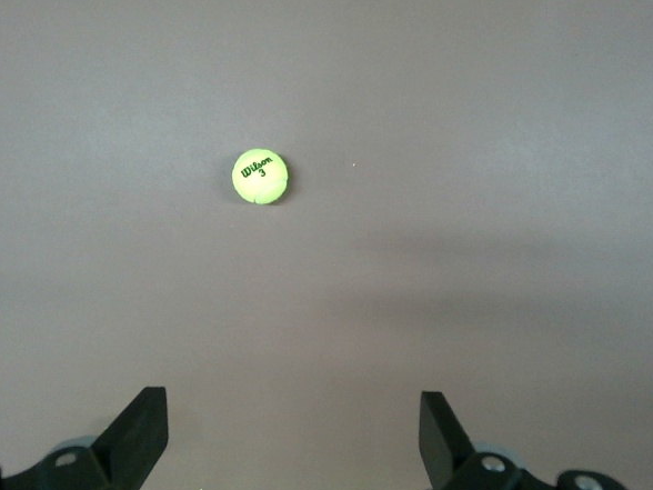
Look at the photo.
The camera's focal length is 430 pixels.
In camera coordinates, point x=97, y=315 has a depth of 59.6 centimeters.
The distance between the lens and point x=288, y=238 is 58.9 centimeters.
A straight line from point x=67, y=62 to point x=197, y=393 would be 47.9 centimeters long.
The distance of point x=531, y=81 from point x=372, y=118 is about 21.4 centimeters.
Point x=221, y=395 sits 61.7 centimeters from the camera.
From the viewpoint of this photo, point x=197, y=393 is 61.6 centimeters away.
